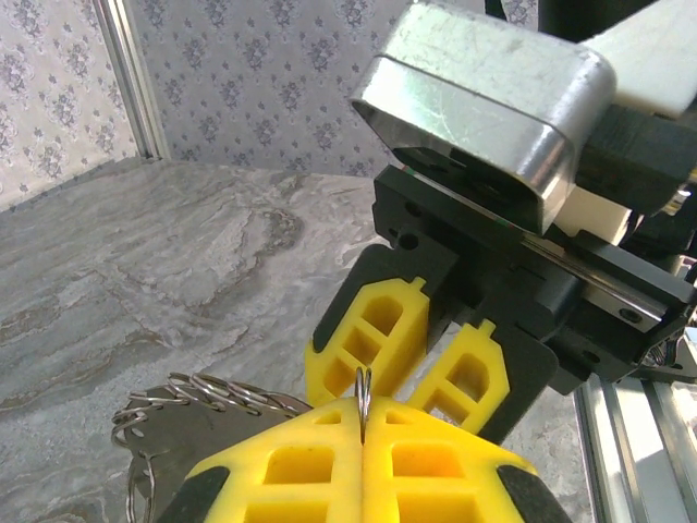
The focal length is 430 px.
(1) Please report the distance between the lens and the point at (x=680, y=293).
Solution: Approximately 11.3 centimetres.
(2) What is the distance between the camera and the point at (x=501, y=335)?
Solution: Approximately 11.5 centimetres.
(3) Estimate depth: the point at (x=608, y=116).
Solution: Approximately 6.7 centimetres.
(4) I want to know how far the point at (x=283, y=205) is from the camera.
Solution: Approximately 58.7 centimetres.
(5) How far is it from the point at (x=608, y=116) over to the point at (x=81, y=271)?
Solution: Approximately 52.2 centimetres.
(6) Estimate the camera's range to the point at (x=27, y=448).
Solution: Approximately 28.6 centimetres.
